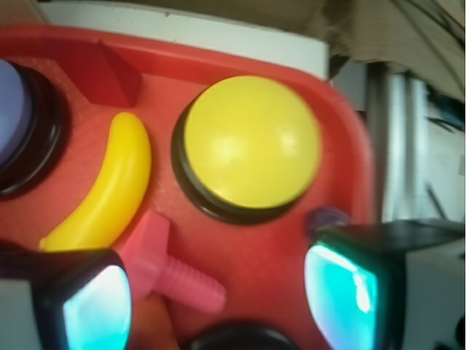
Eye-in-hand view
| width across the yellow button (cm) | 7.2 |
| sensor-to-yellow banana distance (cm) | 12.0 |
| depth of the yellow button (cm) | 11.6 |
